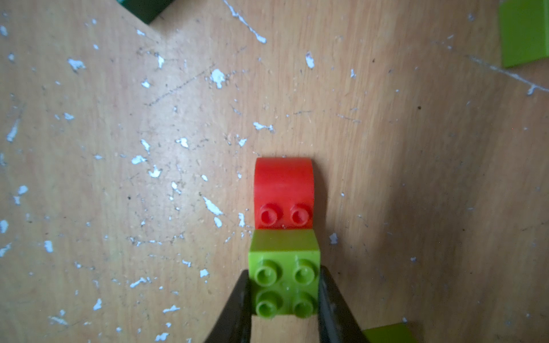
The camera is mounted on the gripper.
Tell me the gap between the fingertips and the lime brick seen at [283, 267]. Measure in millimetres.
I'd put it at 17 millimetres.
